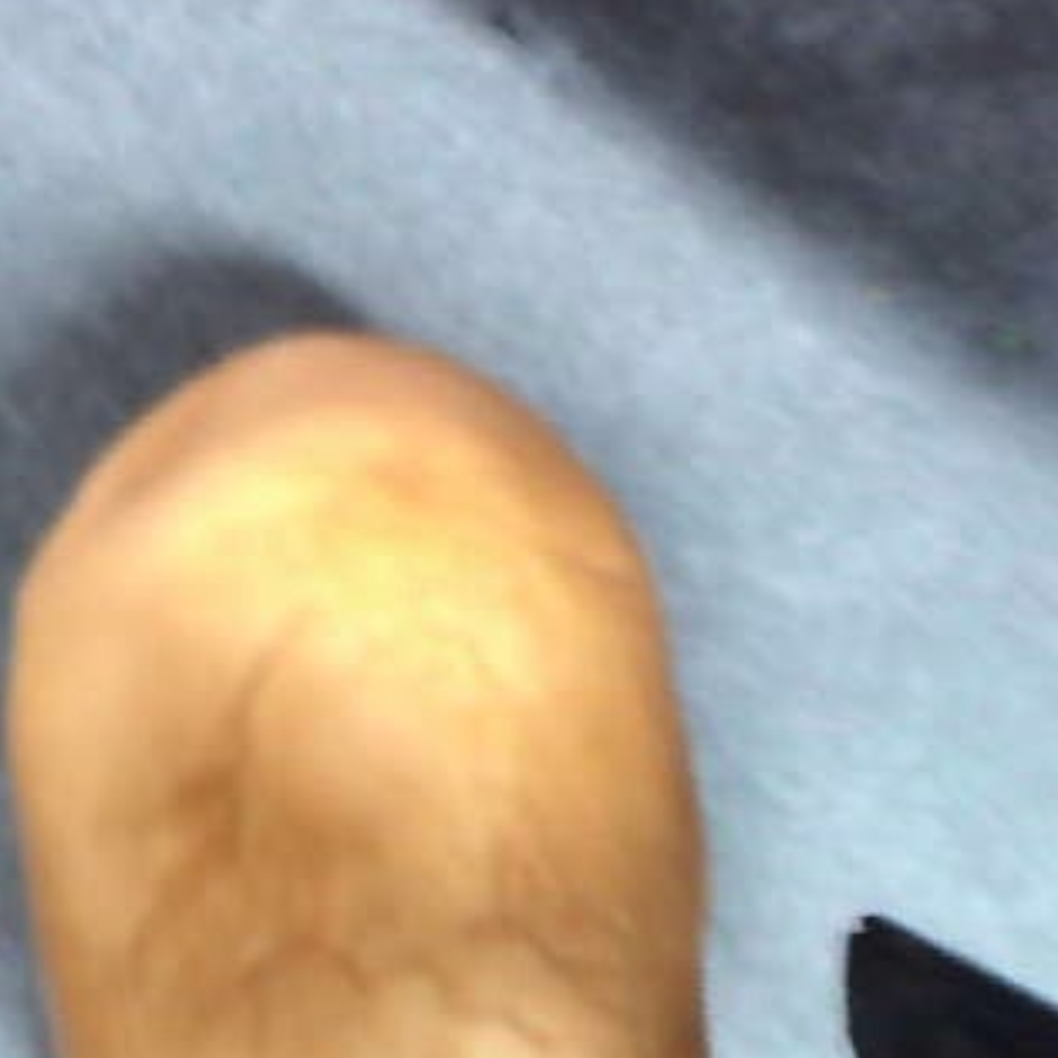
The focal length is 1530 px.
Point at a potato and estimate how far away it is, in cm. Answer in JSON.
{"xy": [368, 904], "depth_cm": 10.6}
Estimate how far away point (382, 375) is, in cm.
12.0
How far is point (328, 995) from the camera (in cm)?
10.5
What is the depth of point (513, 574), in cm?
11.3
